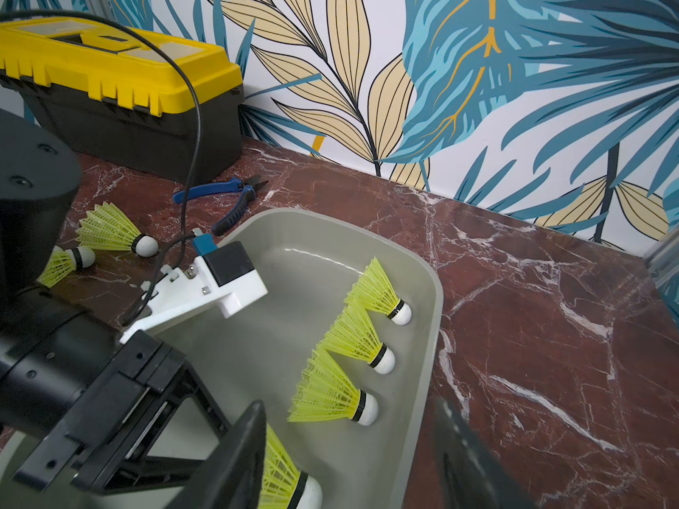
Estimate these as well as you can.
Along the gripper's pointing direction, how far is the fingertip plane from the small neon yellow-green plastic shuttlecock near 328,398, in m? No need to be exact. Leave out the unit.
0.11
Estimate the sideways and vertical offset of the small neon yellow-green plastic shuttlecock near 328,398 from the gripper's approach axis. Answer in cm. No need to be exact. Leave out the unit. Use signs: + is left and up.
2, -14
